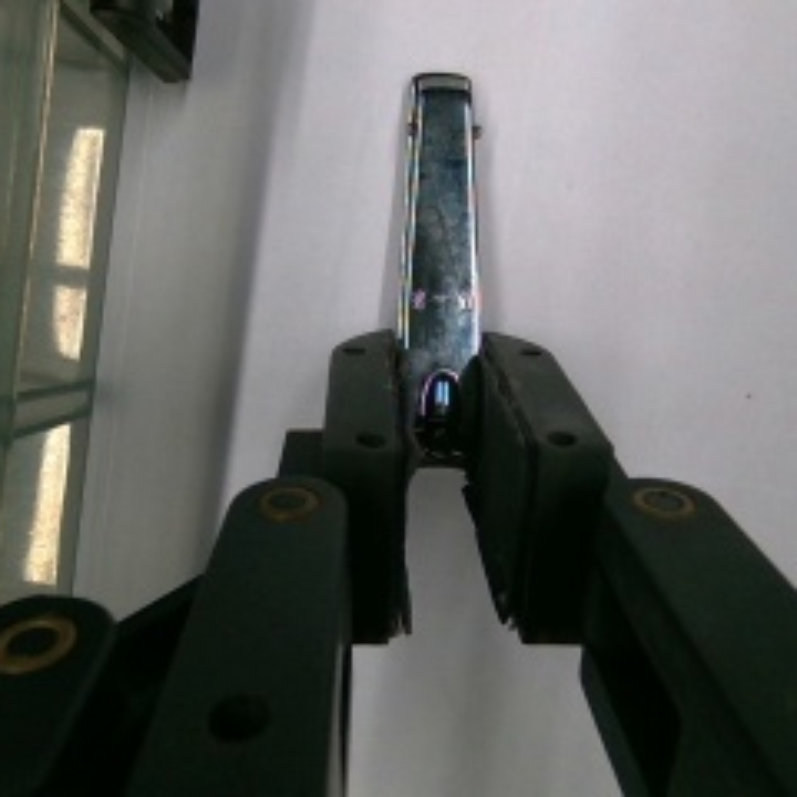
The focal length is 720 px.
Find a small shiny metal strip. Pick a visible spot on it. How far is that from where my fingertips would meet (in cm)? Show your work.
Where the fingertips would meet: pixel (456, 411), depth ≈ 11.2 cm
Small shiny metal strip: pixel (440, 200), depth ≈ 9.0 cm
Ahead = object depth - fingertip depth = 9.0 - 11.2 = -2.2 cm
Right of the fingertips ≈ -0.4 cm
Down from the fingertips ≈ -2.7 cm
Total distance = √(ahead² + right² + down²) = √((-2.2)² + (-0.4)² + (-2.7)²) = 3.5 cm
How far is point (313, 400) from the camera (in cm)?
10.9
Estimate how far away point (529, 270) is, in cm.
10.7
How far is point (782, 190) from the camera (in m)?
0.106
